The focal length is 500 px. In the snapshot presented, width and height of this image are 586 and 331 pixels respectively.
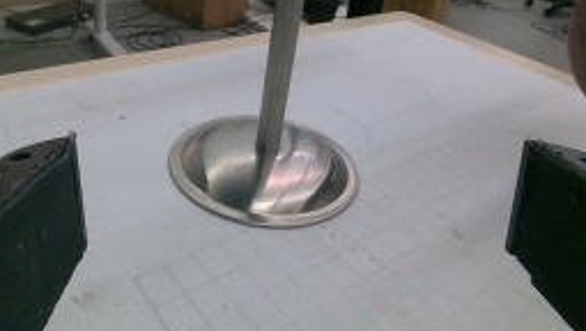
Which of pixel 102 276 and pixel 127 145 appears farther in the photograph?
pixel 127 145

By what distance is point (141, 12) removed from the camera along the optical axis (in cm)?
249.5

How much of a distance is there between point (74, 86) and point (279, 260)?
0.928ft

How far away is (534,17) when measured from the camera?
3.559 m

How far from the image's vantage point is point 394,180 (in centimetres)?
41.3

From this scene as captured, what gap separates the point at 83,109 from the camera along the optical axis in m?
0.431

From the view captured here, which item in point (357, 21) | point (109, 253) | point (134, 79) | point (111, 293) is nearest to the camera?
point (111, 293)

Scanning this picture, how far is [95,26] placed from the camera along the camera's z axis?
2027 millimetres

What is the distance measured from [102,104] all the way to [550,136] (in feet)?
1.447

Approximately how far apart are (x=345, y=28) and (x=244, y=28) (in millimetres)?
1847

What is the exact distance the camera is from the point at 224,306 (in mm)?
282

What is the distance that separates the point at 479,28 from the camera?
3158 mm

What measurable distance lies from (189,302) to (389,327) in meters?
0.113

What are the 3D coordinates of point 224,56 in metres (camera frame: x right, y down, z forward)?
(-0.081, -0.127, 0.572)

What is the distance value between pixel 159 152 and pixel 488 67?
468mm

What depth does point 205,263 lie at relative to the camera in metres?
0.306

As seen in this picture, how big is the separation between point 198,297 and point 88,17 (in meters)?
2.254

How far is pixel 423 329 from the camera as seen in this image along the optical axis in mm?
293

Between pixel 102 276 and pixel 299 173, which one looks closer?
pixel 102 276

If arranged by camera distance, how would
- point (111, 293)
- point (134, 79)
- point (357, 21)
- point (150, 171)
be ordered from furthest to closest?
point (357, 21)
point (134, 79)
point (150, 171)
point (111, 293)

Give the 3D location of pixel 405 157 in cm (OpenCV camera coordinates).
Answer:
(9.6, -0.8, 44.5)

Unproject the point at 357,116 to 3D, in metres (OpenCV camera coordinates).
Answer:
(0.062, -0.049, 0.497)
